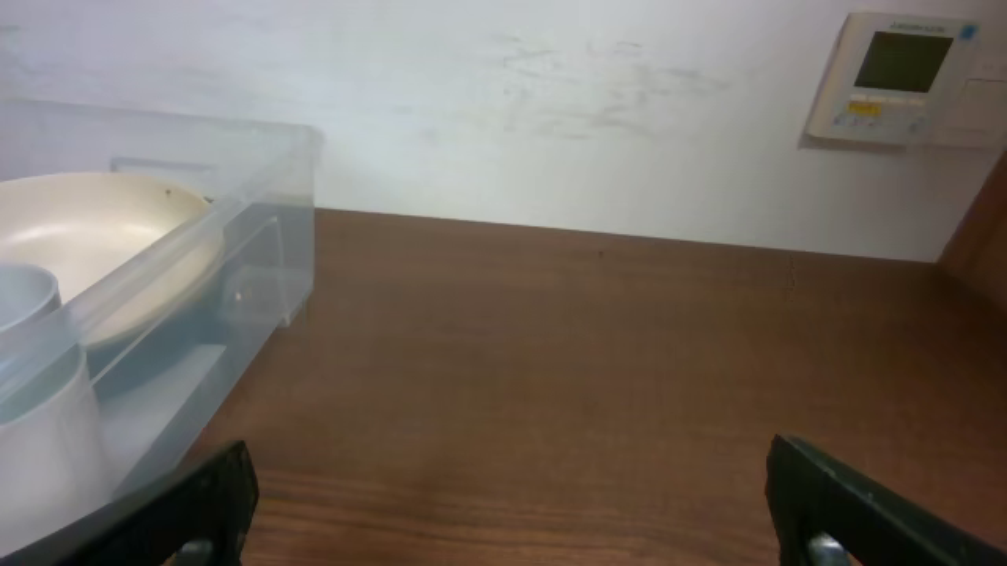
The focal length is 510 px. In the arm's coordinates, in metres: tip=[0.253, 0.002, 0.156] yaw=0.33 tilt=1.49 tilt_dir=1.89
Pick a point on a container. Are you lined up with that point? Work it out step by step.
Container: at (162, 370)
Spot straight below the gripper: below the picture
Gap right in the picture ≈ -0.157 m
Gap up in the picture ≈ 0.130 m
Picture right, in the arm's axes = (cos(yaw), sin(yaw)) = (cos(0.33), sin(0.33)) = (0.946, 0.324)
Picture up, in the arm's axes = (-sin(yaw), cos(yaw)) = (-0.324, 0.946)
Move = gap right × picture right + gap up × picture up = -0.157 × (0.946, 0.324) + 0.130 × (-0.324, 0.946) = (-0.191, 0.072) m
Target = tip + move = (0.253, 0.002) + (-0.191, 0.072) = (0.062, 0.074) m
Distance to move = √((-0.191)² + 0.072²) = 0.204 m
Lined up (within 0.02 m)? 0.204 ≥ 0.02, so no
